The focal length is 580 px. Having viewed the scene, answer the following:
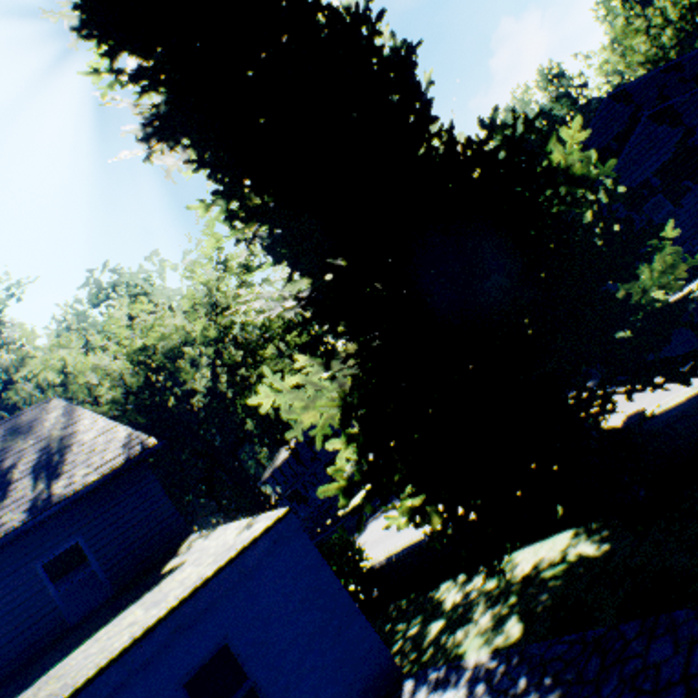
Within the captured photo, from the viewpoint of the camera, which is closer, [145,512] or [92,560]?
[92,560]

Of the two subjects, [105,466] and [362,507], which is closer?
[362,507]

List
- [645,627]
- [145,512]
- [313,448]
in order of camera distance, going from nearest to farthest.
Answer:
[645,627]
[145,512]
[313,448]

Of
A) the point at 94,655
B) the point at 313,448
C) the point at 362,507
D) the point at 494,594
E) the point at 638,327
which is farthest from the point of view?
the point at 313,448

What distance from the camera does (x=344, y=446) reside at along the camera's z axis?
803 cm

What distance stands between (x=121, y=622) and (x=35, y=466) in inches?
274

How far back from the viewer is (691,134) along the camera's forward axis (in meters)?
24.4

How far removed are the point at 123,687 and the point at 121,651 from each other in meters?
0.47

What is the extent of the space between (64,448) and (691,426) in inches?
609

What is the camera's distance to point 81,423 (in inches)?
729

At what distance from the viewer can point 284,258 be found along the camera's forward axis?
961 cm

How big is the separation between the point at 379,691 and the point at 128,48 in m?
12.2

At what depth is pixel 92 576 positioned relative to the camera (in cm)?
2366

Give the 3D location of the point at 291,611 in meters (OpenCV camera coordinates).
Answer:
(-0.98, 4.43, 11.14)

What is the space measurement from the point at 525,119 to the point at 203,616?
9354 millimetres

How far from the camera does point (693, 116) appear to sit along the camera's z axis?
24.2 meters

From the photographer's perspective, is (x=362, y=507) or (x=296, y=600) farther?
(x=296, y=600)

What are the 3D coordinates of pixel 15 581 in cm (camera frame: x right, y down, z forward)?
(-719, 485, 1392)

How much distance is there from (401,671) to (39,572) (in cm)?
827

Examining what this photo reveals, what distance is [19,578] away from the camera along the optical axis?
550 inches

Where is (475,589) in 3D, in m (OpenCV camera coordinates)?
(2.50, 4.52, 12.19)

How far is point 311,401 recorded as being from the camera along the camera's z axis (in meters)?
10.0

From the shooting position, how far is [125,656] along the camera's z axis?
9740mm
